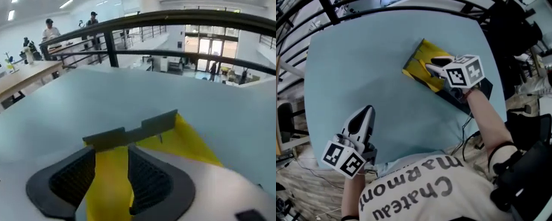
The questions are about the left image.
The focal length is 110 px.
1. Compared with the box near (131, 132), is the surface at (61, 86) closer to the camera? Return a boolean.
False
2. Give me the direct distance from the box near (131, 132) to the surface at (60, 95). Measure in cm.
37.7 centimeters
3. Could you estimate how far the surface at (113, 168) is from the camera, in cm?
20.0 centimeters
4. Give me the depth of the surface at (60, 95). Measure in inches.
15.8 inches
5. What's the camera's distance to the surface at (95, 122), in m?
0.298 meters
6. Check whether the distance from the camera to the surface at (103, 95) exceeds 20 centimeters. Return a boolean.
True
